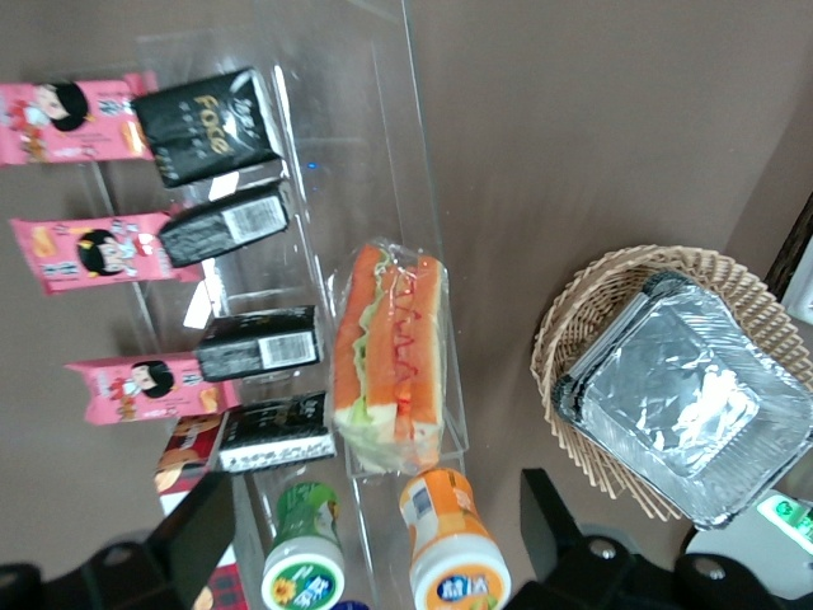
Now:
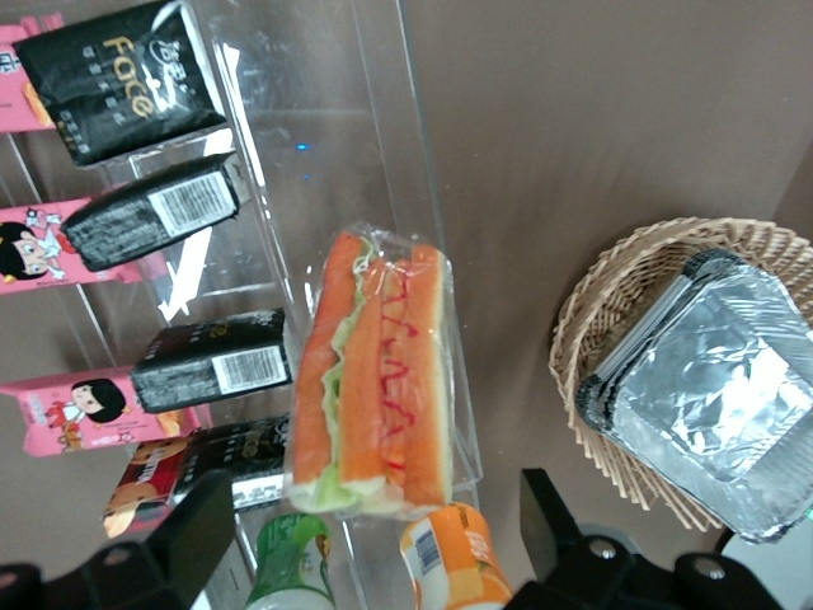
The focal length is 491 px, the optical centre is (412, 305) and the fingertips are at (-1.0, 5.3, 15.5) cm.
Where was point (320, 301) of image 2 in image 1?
[349, 294]
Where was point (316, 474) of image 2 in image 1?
[349, 403]
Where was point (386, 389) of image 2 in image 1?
[398, 353]
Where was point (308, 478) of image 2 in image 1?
[344, 405]
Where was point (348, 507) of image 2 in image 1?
[371, 427]
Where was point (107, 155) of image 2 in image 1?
[188, 180]
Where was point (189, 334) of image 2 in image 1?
[239, 322]
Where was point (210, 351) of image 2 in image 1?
[257, 334]
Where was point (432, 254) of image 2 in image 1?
[433, 263]
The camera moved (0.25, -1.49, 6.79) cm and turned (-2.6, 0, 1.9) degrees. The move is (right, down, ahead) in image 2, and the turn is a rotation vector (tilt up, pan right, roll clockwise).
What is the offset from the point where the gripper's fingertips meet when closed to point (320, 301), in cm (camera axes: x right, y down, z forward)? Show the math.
Same point in image 1: (349, 294)
Lens distortion: small
Corrected for the turn = (349, 294) rotated by (2.6, 0, -1.9) degrees = (348, 274)
Shift in x = 348 - 320 = 28 px
Pixels from centre = 348 - 412 = -64 px
Depth = (focal length · move right - pixels from centre · move ahead) / shift = (491 · 0.25 - (-64) · 6.79) / 28 = (122.75 - (-434.56)) / 28 = 557.31 / 28 = 19.9 cm
Right of the camera = (x - centre x) · depth / focal length = (320 - 412) · 19.9 / 491 = -3.7 cm
Down from the camera = (y - centre y) · depth / focal length = (301 - 305) · 19.9 / 491 = -0.2 cm
From the fingertips = (right, down, depth) - fingertips = (-3.7, -0.2, 19.9) - (-1.0, 5.3, 15.5) = (-2.7, -5.5, 4.4) cm
If I closed now, would that point be between the fingertips? no
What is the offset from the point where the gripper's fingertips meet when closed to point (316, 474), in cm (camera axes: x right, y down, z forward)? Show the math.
Same point in image 1: (349, 403)
Lens distortion: small
Corrected for the turn = (349, 403) rotated by (2.6, 0, -1.9) degrees = (352, 382)
Shift in y = 382 - 474 = -92 px
Pixels from centre = 382 - 305 = 77 px
Depth = (focal length · move down - pixels from centre · move ahead) / shift = (491 · (-1.49) - 77 · 6.79) / (-92) = (-731.59 - 522.83) / (-92) = -1254.42 / (-92) = 13.6 cm
Right of the camera = (x - centre x) · depth / focal length = (316 - 412) · 13.6 / 491 = -2.7 cm
Down from the camera = (y - centre y) · depth / focal length = (474 - 305) · 13.6 / 491 = 4.7 cm
From the fingertips = (right, down, depth) - fingertips = (-2.7, 4.7, 13.6) - (-1.0, 5.3, 15.5) = (-1.7, -0.6, -1.9) cm
If I closed now, would that point be between the fingertips? yes
